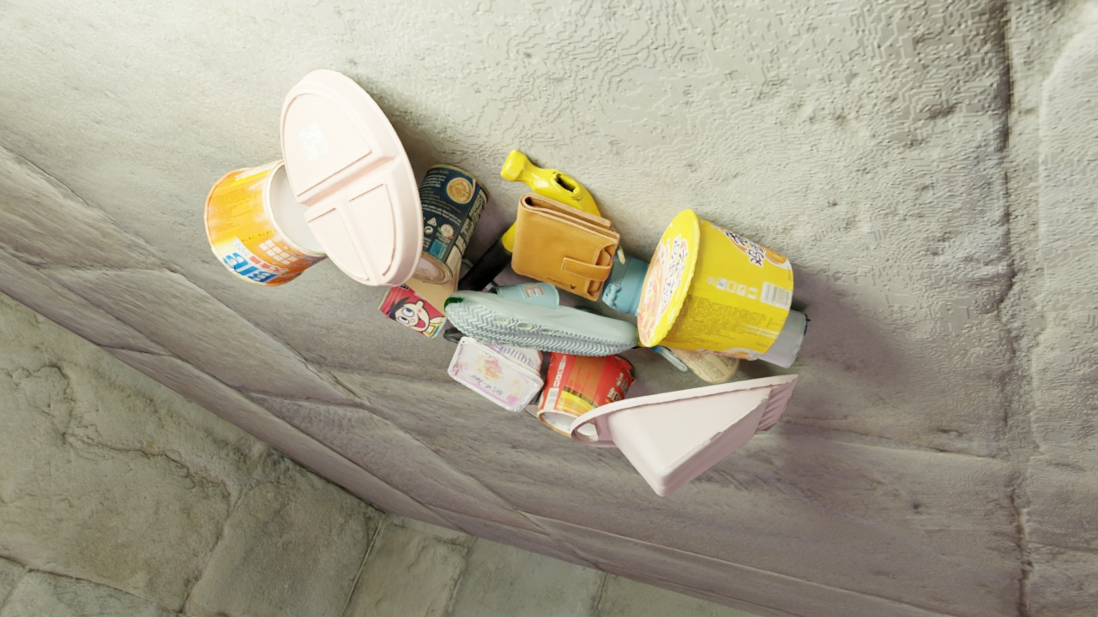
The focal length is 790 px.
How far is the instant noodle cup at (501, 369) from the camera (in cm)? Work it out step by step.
Endpoints: (454, 351), (542, 387)
Actual span ≈ 14.5 cm
Apparent span = √((542 − 454)² + (387 − 351)²) = 95 px
Depth = focal length × actual span / apparent span = 790 × 14.5 / 95 = 120.6 cm
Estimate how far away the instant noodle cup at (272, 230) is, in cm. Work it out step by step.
Endpoints: (233, 170), (283, 284)
Actual span ≈ 14.9 cm
Apparent span = √((283 − 233)² + (284 − 170)²) = 124 px
Depth = focal length × actual span / apparent span = 790 × 14.9 / 124 = 94.9 cm
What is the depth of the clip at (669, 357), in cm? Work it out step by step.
Endpoints: (655, 346), (688, 370)
Actual span ≈ 5.3 cm
Apparent span = √((688 − 655)² + (370 − 346)²) = 41 px
Depth = focal length × actual span / apparent span = 790 × 5.3 / 41 = 102.1 cm
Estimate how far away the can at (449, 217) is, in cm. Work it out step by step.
Endpoints: (463, 168), (416, 279)
Actual span ≈ 13.0 cm
Apparent span = √((463 − 416)² + (279 − 168)²) = 121 px
Depth = focal length × actual span / apparent span = 790 × 13.0 / 121 = 84.9 cm
